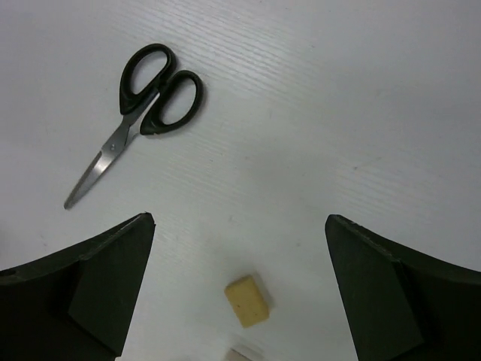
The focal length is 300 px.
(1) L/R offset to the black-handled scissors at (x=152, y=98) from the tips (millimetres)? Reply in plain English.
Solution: 65 millimetres left, more or less.
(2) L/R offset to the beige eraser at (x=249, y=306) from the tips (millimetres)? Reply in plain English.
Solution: 9 millimetres right, more or less.
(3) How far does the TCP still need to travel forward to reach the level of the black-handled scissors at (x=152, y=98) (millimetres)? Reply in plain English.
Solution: The black-handled scissors at (x=152, y=98) is 109 millimetres ahead.
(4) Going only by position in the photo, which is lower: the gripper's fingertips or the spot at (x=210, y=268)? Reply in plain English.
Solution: In the photo, the spot at (x=210, y=268) appears lower than the gripper's fingertips.
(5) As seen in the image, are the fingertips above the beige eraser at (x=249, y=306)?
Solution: Yes.
